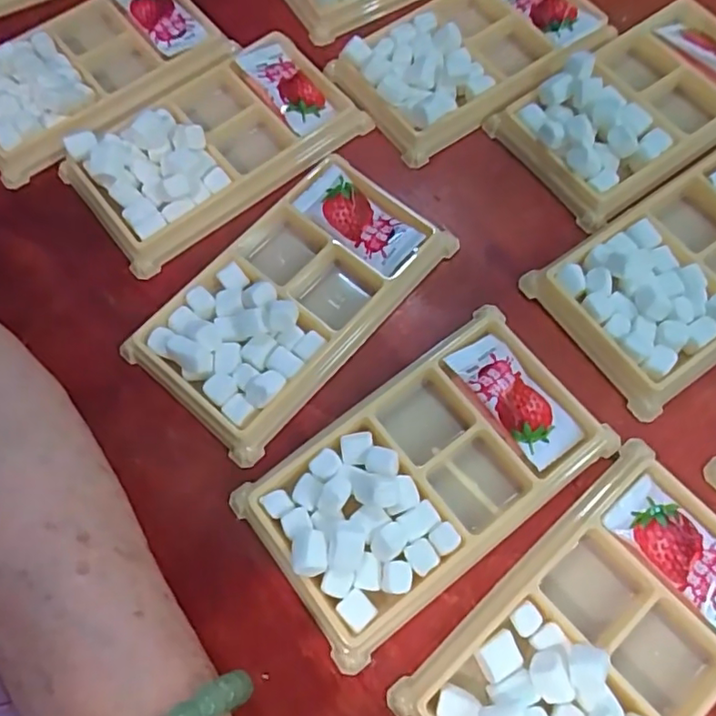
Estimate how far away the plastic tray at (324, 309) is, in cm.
25.7
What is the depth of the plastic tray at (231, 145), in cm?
28.6
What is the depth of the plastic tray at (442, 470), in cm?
22.7
